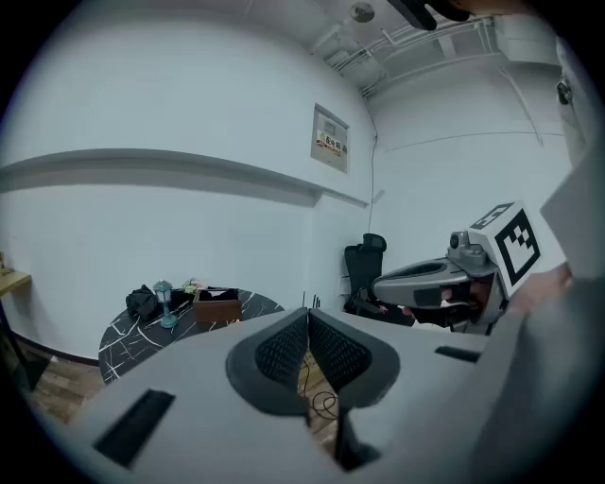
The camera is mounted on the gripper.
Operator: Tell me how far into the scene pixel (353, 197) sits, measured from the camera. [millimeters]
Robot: ~1264 mm
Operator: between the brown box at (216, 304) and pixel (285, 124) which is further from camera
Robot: pixel (285, 124)
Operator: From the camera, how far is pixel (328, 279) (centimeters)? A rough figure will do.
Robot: ~126 cm
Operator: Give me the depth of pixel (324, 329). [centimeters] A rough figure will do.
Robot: ~8 cm
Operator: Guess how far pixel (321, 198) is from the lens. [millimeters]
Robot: ~1132 mm
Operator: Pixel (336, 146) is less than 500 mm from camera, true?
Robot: no
